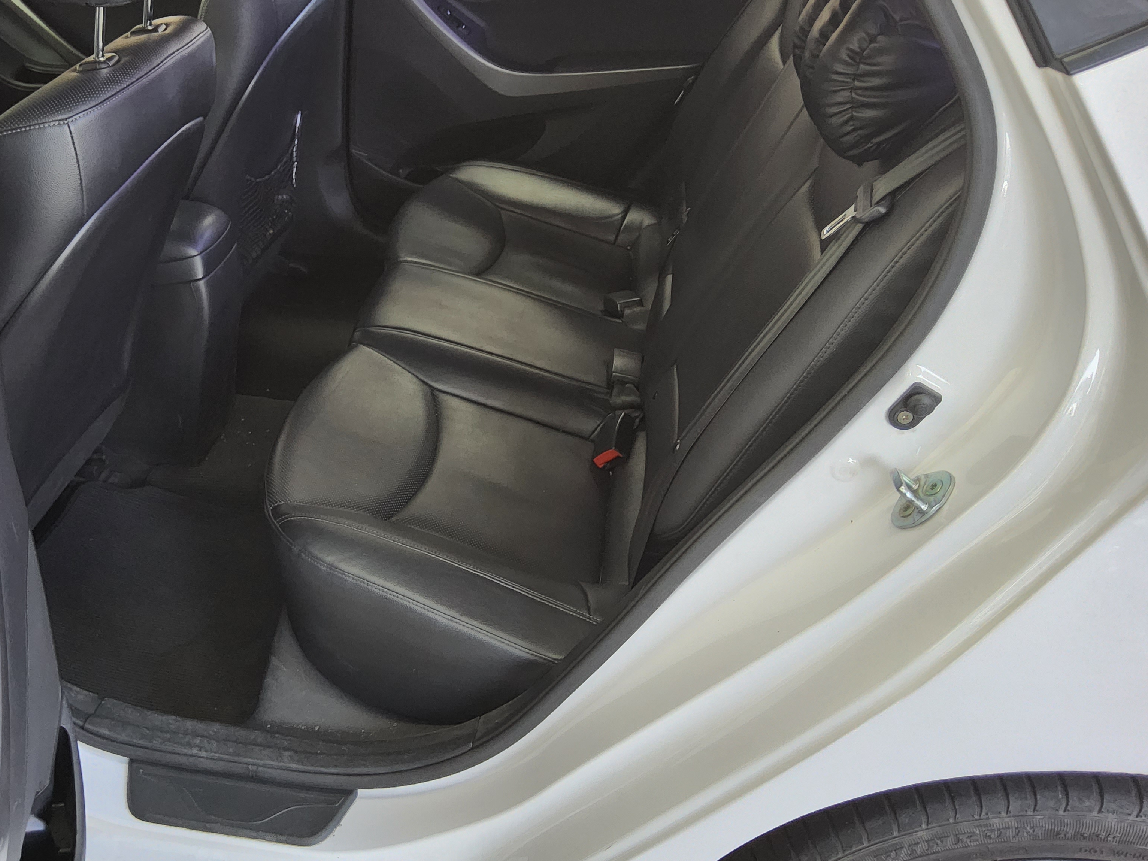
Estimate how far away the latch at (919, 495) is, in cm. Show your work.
Edge pixels: (891, 479), (954, 479)
True size ≈ 5.1 cm
Apparent size = 954 - 891 = 63 px
Focal length ≈ 1120 px
Distance from the camera = focal length × true size / apparent size = 1120 × 5.1 / 63 = 90.7 cm
